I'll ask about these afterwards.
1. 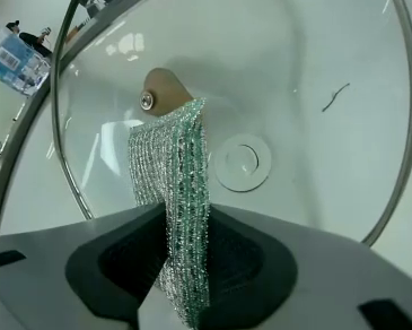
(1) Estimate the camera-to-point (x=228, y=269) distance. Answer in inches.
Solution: Around 3.5 in.
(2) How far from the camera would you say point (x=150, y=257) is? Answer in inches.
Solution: 3.5 in.
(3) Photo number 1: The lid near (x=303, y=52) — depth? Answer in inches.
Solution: Somewhere near 4.6 in.
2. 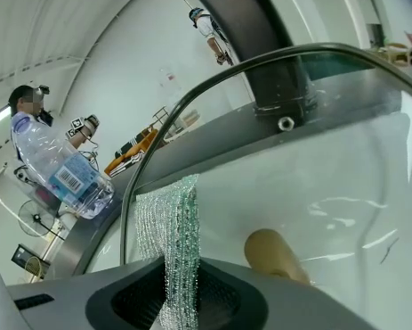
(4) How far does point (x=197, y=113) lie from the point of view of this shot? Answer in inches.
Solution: Estimated at 68.8 in.
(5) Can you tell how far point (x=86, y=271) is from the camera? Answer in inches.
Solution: 3.3 in.
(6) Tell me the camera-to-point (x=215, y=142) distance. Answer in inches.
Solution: Roughly 5.1 in from the viewpoint.
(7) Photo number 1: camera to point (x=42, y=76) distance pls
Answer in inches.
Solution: 6.5 in, roughly.
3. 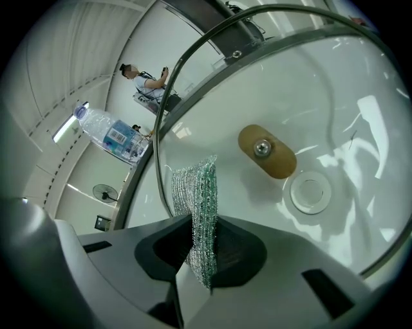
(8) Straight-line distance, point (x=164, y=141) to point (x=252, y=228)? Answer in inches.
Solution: I get 7.2 in.
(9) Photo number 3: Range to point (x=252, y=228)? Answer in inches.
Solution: It's 2.6 in away.
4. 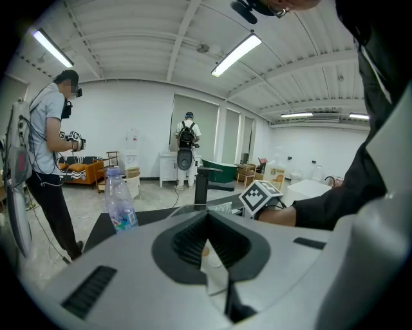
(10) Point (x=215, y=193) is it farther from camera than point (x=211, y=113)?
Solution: no
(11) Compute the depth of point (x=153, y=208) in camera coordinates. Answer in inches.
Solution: I'd say 55.5 in.
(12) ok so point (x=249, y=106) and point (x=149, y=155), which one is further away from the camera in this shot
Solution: Point (x=249, y=106), I'd say.
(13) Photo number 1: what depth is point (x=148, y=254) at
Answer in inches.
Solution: 3.4 in from the camera.
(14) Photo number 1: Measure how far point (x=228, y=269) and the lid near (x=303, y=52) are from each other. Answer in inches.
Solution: Straight line: 6.6 in.
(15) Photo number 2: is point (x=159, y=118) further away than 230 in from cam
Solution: no
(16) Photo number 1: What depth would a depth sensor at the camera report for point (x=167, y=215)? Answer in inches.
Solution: Maybe 3.9 in.
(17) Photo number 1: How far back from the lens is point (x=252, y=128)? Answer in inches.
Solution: 6.8 in from the camera.
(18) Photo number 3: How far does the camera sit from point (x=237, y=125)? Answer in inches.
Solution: It's roughly 4.5 in from the lens.
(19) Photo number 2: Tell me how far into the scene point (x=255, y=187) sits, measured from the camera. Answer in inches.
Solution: Its depth is about 4.4 in.
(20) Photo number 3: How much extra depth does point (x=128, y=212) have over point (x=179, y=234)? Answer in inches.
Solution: Point (x=128, y=212) sits 2.2 in further back.
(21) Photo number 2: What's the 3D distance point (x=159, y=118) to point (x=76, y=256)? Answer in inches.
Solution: I get 109.8 in.
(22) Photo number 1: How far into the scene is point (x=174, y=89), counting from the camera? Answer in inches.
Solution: Somewhere near 5.0 in.
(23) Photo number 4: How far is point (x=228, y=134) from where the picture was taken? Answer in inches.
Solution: Looks like 134.5 in.
